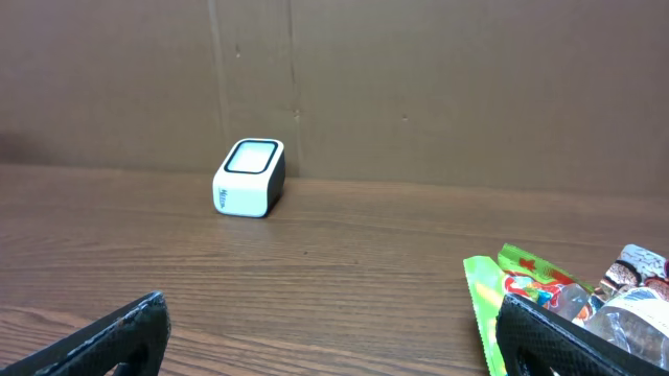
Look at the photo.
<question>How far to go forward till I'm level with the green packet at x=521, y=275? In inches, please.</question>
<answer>7.2in</answer>
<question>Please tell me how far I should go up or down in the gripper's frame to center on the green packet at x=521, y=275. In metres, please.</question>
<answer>down 0.137m</answer>
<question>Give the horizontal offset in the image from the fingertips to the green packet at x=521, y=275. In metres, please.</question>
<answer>right 0.178m</answer>
